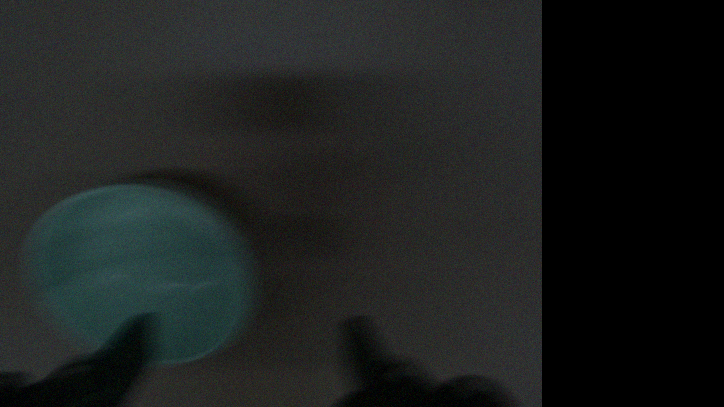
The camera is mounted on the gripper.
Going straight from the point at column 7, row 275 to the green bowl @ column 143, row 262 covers 12 centimetres.
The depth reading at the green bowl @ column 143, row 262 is 25 centimetres.
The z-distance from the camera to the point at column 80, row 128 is 22 centimetres.
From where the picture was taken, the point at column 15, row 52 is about 20 centimetres away.
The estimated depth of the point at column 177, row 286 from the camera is 26 centimetres.
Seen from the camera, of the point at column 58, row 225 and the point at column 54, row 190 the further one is the point at column 54, row 190.
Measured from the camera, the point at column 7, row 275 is 27 centimetres away.
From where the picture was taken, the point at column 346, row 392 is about 32 centimetres away.
